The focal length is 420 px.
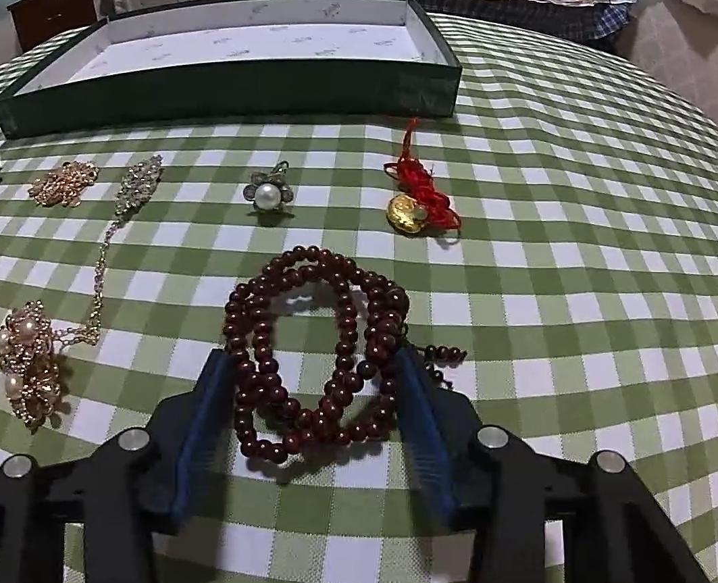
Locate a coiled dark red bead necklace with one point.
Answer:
(255, 316)

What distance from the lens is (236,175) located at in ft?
0.620

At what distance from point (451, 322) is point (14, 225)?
0.716 feet

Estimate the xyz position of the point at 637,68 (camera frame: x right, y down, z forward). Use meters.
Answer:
(0.411, -0.301, 0.429)

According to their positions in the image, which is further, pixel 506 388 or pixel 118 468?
pixel 506 388

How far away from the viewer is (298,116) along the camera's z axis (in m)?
0.228

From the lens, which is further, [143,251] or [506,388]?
[143,251]

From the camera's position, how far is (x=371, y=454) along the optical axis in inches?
4.49

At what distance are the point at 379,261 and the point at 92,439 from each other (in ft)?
0.400

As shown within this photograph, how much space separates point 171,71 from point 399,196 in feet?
0.492

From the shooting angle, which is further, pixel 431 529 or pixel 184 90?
pixel 184 90

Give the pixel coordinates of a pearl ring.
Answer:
(268, 195)

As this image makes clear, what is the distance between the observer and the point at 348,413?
0.396ft

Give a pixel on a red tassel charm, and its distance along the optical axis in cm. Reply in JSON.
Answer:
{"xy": [413, 208], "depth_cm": 16.9}

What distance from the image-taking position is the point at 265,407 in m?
0.116

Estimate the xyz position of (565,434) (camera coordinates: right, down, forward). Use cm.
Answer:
(6.9, 4.8, 11.9)

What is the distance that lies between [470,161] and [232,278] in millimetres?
138

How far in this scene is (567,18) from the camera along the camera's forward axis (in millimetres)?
901

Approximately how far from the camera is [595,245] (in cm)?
17.4

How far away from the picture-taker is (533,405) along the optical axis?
12.5 cm
